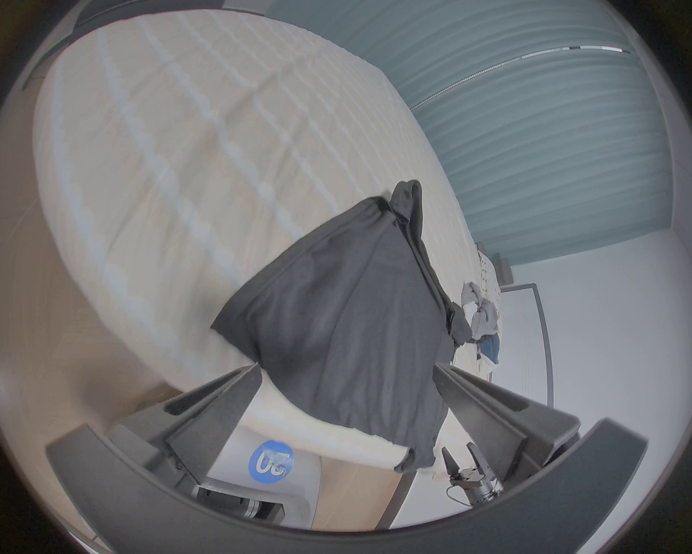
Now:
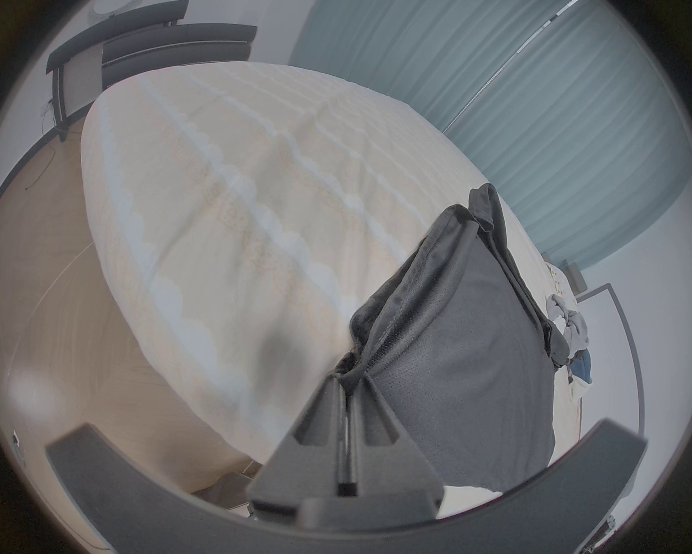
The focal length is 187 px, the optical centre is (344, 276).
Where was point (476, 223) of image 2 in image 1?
[393, 215]
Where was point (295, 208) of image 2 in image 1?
[211, 200]
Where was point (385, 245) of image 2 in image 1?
[287, 232]
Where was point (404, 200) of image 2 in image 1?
[322, 187]
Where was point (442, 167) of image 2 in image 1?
[385, 150]
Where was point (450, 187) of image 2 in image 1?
[385, 173]
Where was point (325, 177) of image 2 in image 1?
[245, 166]
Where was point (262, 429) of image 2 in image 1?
[184, 366]
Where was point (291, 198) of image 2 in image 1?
[209, 190]
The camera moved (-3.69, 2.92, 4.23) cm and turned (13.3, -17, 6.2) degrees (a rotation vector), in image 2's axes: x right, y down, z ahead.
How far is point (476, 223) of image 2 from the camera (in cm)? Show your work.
Match in image 1: (393, 215)
Lens distortion: too large to triangulate
Depth ≈ 23.5 cm
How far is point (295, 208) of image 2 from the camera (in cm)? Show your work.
Match in image 1: (211, 200)
Lens distortion: too large to triangulate
Depth ≈ 12.5 cm
